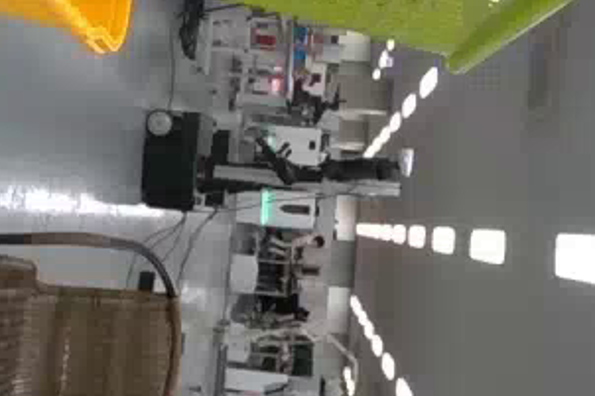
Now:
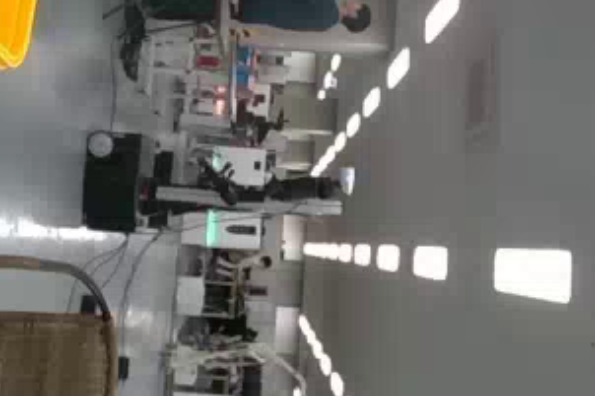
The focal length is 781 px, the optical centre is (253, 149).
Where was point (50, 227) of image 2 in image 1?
[110, 204]
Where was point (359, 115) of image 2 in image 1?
[415, 95]
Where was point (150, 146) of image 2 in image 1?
[208, 125]
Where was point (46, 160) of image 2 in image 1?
[107, 138]
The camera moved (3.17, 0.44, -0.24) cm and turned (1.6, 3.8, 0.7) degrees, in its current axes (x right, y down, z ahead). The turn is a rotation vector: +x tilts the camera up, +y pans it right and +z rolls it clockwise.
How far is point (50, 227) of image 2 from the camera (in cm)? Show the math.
Match in image 1: (110, 204)
Lens distortion: small
Without the rotation = (110, 204) rotated by (-1.6, -3.8, -0.7) degrees = (56, 229)
Disparity in x = 56 − 50 = 6 px, too small to triangulate
Depth ≈ 394.1 cm
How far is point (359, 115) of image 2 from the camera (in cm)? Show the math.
Match in image 1: (415, 95)
Lens distortion: small
Without the rotation = (415, 95) rotated by (-1.6, -3.8, -0.7) degrees = (361, 116)
Disparity in x = 361 − 359 = 2 px, too small to triangulate
Depth ≈ 899.4 cm
